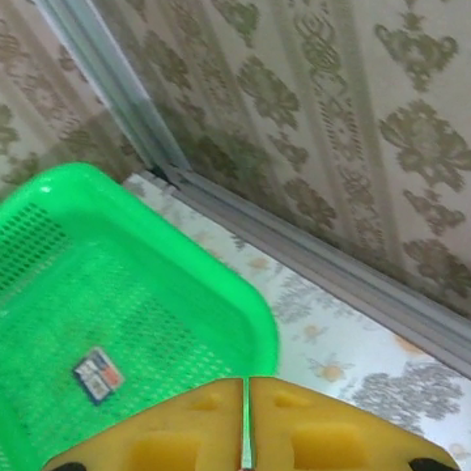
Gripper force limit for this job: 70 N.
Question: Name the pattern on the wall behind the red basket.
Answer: The basket is green; the wall has a floral pattern.

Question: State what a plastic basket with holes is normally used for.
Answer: Holding, carrying or draining items.

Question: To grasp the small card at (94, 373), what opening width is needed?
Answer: 3.4 centimeters

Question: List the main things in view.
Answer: Green basket, small printed item, yellow gripper fingers, patterned wall, metal-coloured frame, floral surface.

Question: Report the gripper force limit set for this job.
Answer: The gripper force limit is 70 N.

